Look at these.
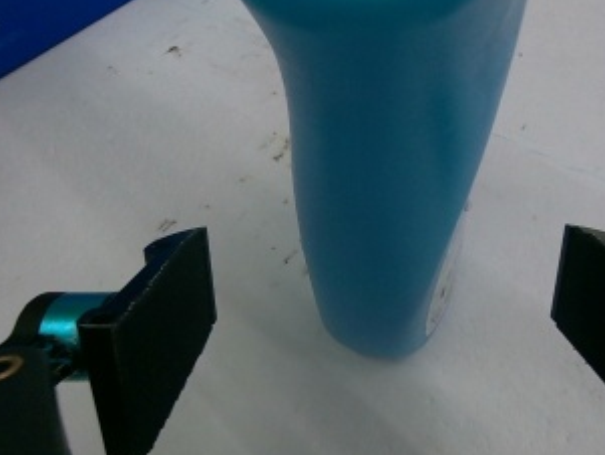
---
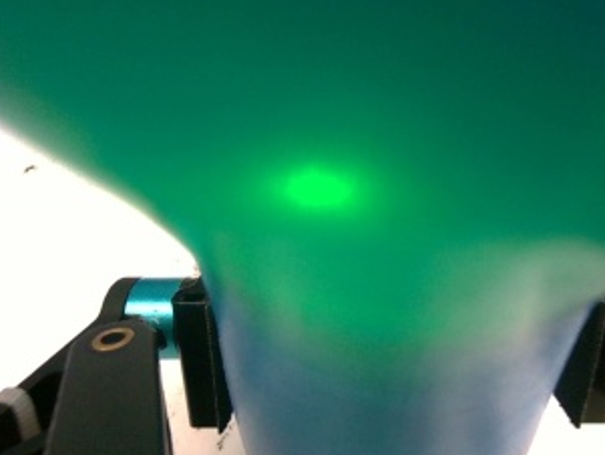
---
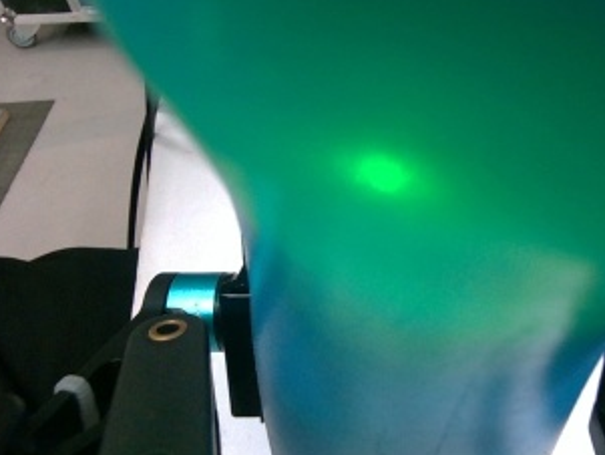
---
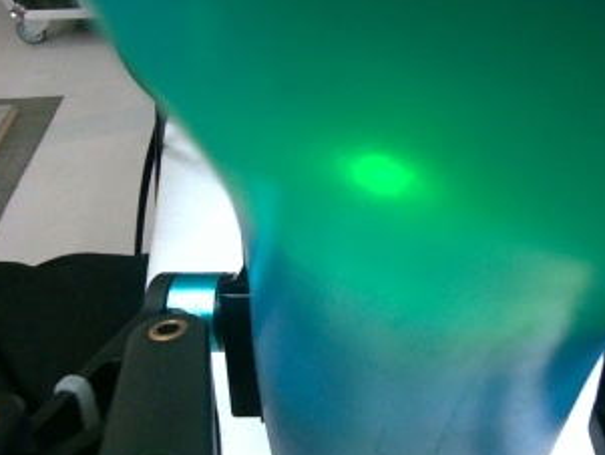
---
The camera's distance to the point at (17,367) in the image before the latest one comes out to 30 cm.
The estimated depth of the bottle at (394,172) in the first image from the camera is 8 cm.
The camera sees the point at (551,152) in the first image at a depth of 21 cm.
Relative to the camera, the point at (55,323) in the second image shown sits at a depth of 18 cm.
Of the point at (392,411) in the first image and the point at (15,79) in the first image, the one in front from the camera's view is the point at (392,411) in the first image.
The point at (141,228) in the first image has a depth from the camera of 22 cm.
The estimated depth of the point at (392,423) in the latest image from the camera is 7 cm.
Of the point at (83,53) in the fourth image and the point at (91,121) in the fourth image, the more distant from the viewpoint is the point at (83,53) in the fourth image.
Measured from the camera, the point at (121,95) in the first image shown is 28 cm away.
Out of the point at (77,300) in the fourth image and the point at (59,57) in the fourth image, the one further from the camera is the point at (59,57) in the fourth image.
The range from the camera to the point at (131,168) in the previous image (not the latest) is 128 cm.
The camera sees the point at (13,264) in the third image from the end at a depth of 20 cm.
